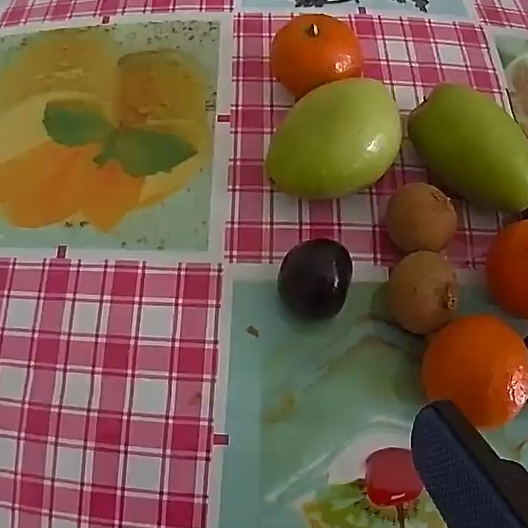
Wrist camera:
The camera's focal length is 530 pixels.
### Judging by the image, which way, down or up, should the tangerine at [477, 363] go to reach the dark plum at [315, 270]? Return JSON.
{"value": "up"}

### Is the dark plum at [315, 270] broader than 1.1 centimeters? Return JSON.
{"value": true}

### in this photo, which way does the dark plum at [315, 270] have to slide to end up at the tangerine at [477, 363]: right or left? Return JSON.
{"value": "right"}

